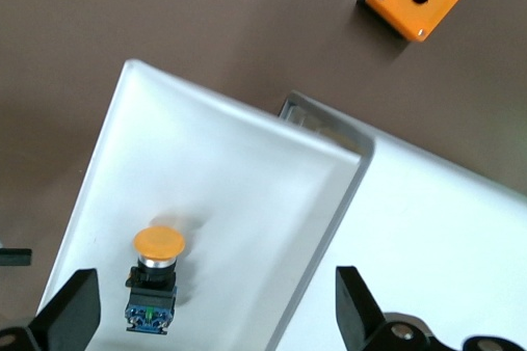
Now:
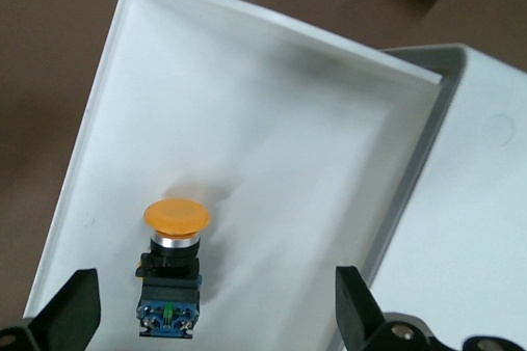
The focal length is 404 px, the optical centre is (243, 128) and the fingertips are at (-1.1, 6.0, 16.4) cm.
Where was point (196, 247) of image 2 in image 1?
[173, 266]
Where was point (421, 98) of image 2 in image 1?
[347, 169]
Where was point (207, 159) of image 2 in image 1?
[185, 197]
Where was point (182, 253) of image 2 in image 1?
[161, 271]
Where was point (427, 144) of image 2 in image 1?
[343, 211]
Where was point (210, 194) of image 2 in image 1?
[187, 224]
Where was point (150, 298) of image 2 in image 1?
[135, 303]
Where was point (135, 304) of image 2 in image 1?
[124, 306]
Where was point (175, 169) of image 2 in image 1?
[160, 203]
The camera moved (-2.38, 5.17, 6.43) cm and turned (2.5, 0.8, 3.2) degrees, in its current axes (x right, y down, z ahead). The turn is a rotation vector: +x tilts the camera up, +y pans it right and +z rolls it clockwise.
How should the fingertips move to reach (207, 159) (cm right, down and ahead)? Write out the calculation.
Same point in image 1: (185, 197)
Lens distortion: small
With the camera's turn undone = (185, 197) rotated by (-2.5, -0.8, -3.2) degrees = (183, 219)
Disparity in y = 219 - 159 = 60 px
Pixels from centre = 219 - 128 = 91 px
Depth = (focal length * move down - pixels from centre * move ahead) / disparity = (404 * 5.17 - 91 * 6.43) / 60 = (2088.68 - 585.13) / 60 = 1503.55 / 60 = 25.1 cm
Right of the camera = (x - centre x) * depth / focal length = (207 - 243) * 25.1 / 404 = -2.2 cm
Down from the camera = (y - centre y) * depth / focal length = (159 - 128) * 25.1 / 404 = 1.9 cm
Offset = (right, down, depth) - fingertips = (-2.2, 1.9, 25.1) - (-1.1, 6.0, 16.4) = (-1.1, -4.1, 8.7) cm
Between the fingers? no
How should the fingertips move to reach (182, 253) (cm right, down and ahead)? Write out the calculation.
Same point in image 1: (161, 271)
Lens distortion: small
With the camera's turn undone = (161, 271) rotated by (-2.5, -0.8, -3.2) degrees = (162, 296)
Disparity in y = 296 - 253 = 43 px
Pixels from centre = 296 - 128 = 168 px
Depth = (focal length * move down - pixels from centre * move ahead) / disparity = (404 * 5.17 - 168 * 6.43) / 43 = (2088.68 - 1080.24) / 43 = 1008.44 / 43 = 23.5 cm
Right of the camera = (x - centre x) * depth / focal length = (182 - 243) * 23.5 / 404 = -3.5 cm
Down from the camera = (y - centre y) * depth / focal length = (253 - 128) * 23.5 / 404 = 7.3 cm
Offset = (right, down, depth) - fingertips = (-3.5, 7.3, 23.5) - (-1.1, 6.0, 16.4) = (-2.4, 1.3, 7.1) cm
Between the fingers? no
